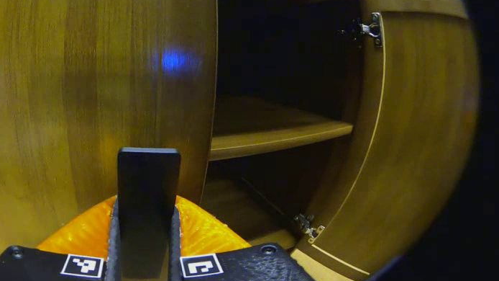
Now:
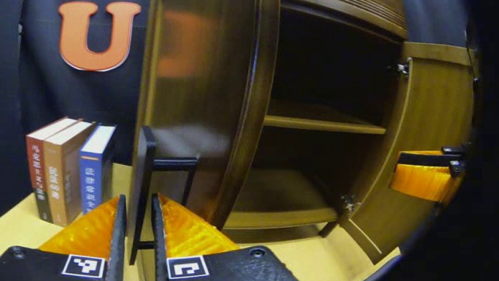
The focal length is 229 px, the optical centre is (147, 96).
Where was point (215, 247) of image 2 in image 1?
on the gripper
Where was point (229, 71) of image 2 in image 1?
moved
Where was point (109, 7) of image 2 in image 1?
out of view
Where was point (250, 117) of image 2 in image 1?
moved
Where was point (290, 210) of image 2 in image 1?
hidden
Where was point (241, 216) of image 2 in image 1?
hidden
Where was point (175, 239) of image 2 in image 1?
on the gripper
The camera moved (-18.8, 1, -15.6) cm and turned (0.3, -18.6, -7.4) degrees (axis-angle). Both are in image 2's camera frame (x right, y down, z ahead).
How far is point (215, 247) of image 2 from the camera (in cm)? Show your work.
Match in image 1: it moves with the camera, so can't triangulate
Depth by eye ≈ 7.4 cm
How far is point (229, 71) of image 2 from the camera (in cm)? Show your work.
Match in image 1: it moved, so can't triangulate
Depth by eye ≈ 10.8 cm
